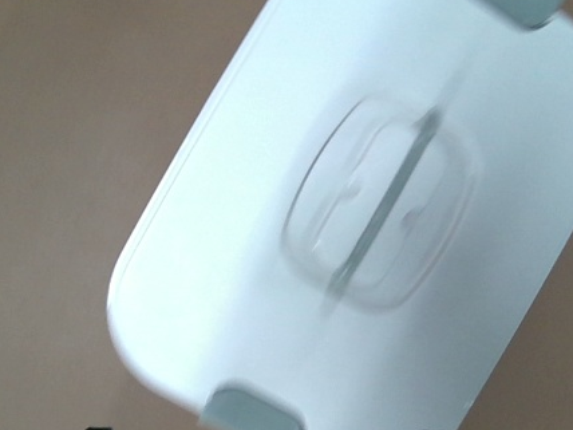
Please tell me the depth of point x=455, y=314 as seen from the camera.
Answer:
32.3 cm
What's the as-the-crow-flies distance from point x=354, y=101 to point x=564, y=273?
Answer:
29.2 cm
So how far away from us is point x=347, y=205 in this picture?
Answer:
31.7 cm
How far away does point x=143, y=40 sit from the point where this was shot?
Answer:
44.0 cm
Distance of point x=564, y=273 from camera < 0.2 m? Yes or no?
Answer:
no
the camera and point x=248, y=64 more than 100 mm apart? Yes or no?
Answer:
yes
